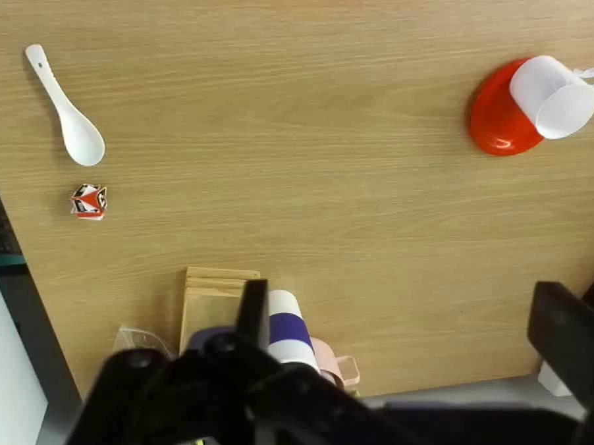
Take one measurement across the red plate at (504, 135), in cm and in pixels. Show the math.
Actual span ≈ 12.3 cm
Opposite edges: (494, 71), (509, 154)
Apparent span = √((509 - 494)² + (154 - 71)²) = 84 px
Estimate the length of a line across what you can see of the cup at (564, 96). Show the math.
Actual span ≈ 10.7 cm
Opposite edges: (519, 68), (593, 114)
Apparent span = √((593 - 519)² + (114 - 68)²) = 87 px
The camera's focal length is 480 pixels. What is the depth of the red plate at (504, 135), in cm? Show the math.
Distance from the camera = focal length · actual span / apparent span = 480 · 12.3 / 84 = 70.3 cm
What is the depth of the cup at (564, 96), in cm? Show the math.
Distance from the camera = focal length · actual span / apparent span = 480 · 10.7 / 87 = 59.0 cm
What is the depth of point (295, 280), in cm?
78.2
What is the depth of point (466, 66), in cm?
62.7
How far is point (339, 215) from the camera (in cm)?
72.3
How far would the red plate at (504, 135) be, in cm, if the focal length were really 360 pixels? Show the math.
Distance from the camera = focal length · actual span / apparent span = 360 · 12.3 / 84 = 52.7 cm
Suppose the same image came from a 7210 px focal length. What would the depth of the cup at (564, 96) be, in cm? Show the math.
Distance from the camera = focal length · actual span / apparent span = 7210 · 10.7 / 87 = 886.7 cm
